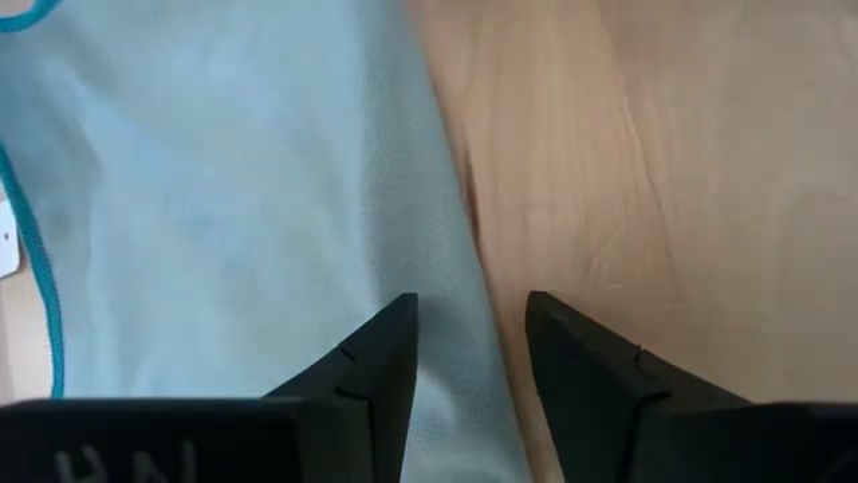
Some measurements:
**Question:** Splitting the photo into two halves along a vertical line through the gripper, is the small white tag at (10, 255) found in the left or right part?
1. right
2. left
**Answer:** 2. left

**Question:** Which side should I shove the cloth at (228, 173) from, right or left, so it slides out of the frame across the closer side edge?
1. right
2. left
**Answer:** 1. right

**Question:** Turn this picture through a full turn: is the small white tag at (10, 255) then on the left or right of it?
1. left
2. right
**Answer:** 1. left

